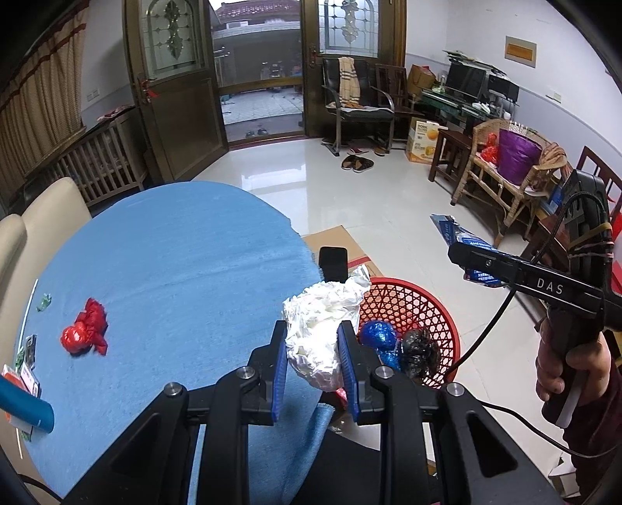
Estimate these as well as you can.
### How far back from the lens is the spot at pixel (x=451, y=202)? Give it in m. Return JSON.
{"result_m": 1.52}

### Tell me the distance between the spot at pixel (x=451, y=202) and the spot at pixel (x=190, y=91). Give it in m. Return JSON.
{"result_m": 2.32}

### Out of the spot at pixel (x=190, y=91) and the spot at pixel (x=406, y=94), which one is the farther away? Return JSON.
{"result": "spot at pixel (x=406, y=94)"}

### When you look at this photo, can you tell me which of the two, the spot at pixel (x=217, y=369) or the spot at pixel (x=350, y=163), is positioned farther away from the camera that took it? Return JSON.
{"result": "spot at pixel (x=350, y=163)"}

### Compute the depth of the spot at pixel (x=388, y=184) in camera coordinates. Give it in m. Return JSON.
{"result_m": 1.70}

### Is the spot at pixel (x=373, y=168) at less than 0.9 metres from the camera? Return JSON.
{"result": false}

